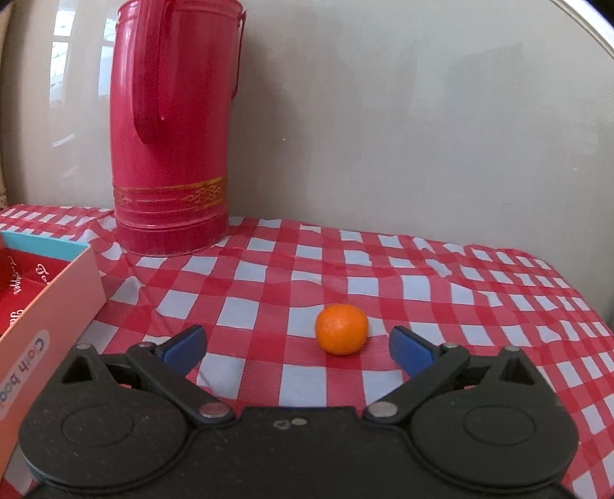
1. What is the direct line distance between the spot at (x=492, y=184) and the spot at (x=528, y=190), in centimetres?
~8.7 centimetres.
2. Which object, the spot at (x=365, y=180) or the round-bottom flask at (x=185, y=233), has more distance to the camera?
Not in this picture.
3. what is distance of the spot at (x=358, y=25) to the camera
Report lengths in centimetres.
~28.2 centimetres.
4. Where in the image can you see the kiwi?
Not in the image.
